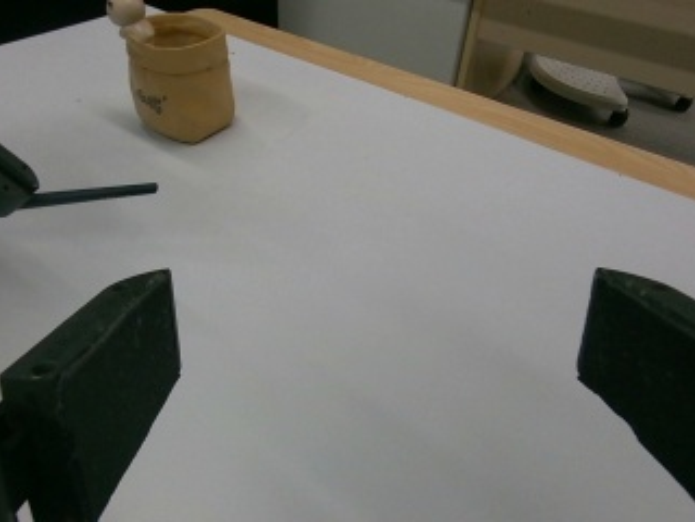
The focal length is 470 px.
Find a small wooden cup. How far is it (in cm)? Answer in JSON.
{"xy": [179, 61], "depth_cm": 33.4}
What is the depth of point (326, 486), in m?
0.195
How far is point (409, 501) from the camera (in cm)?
19.2
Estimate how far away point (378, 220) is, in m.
0.319
